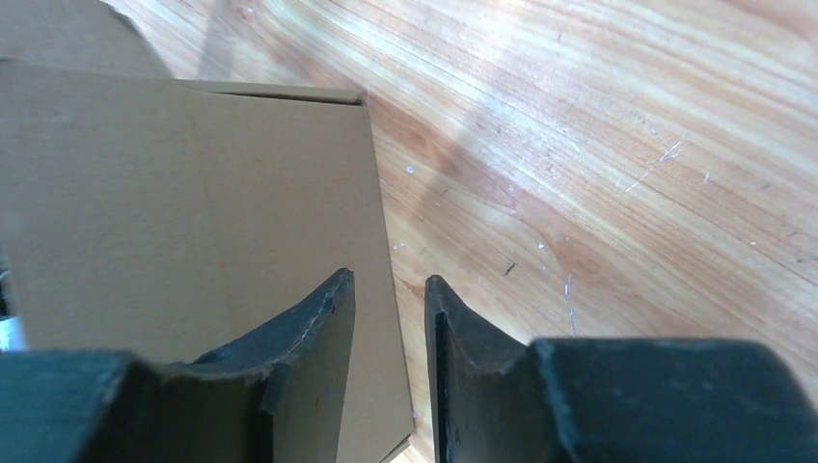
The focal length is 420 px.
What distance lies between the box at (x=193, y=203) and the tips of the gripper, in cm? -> 6.9
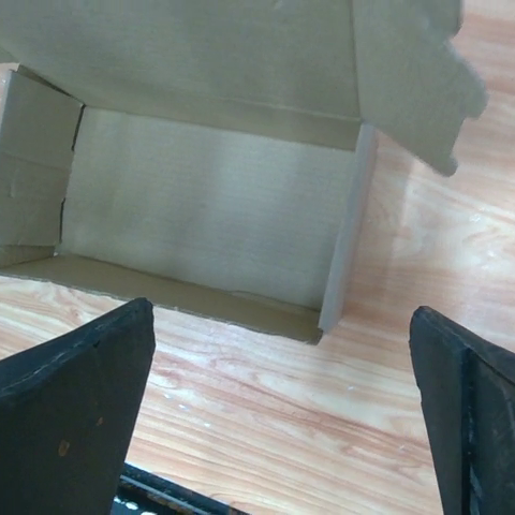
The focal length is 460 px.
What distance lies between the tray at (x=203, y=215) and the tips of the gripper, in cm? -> 12.5
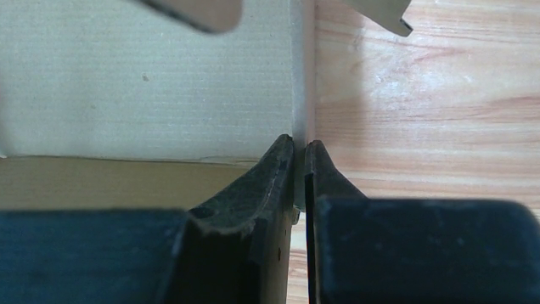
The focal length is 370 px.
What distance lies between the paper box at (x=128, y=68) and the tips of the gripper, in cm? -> 10.6
